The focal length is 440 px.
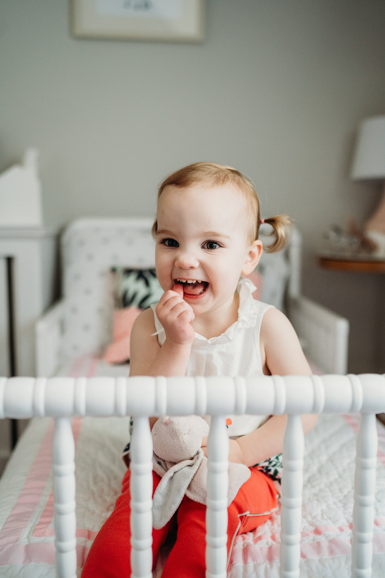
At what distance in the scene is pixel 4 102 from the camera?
6.10 feet

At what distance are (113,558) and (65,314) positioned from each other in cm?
120

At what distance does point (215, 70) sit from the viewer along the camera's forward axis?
6.25ft

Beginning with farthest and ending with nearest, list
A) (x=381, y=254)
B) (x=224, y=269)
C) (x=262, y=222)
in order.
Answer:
(x=381, y=254), (x=262, y=222), (x=224, y=269)

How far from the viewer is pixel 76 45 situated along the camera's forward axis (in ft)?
6.06

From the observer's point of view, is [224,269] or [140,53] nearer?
[224,269]

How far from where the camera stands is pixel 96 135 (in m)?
1.91

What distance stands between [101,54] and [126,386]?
5.94 feet

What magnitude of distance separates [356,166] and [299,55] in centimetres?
56

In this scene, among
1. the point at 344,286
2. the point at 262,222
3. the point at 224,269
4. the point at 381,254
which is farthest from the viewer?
the point at 344,286

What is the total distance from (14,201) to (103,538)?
4.36 ft

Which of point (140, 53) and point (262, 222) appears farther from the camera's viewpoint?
point (140, 53)

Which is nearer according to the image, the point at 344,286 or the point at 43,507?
the point at 43,507

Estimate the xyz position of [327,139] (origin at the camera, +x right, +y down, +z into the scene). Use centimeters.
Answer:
(61, -67, 198)

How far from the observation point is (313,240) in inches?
80.8

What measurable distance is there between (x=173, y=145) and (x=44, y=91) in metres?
0.58

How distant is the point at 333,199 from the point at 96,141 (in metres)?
1.09

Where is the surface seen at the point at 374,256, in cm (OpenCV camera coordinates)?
(69, -12, 169)

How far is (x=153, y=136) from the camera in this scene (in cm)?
193

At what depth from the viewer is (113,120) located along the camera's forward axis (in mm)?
1909

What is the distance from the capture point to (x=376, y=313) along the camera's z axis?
82.8 inches

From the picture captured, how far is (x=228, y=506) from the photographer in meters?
0.63

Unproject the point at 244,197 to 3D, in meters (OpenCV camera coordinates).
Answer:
(0.08, -0.15, 0.72)
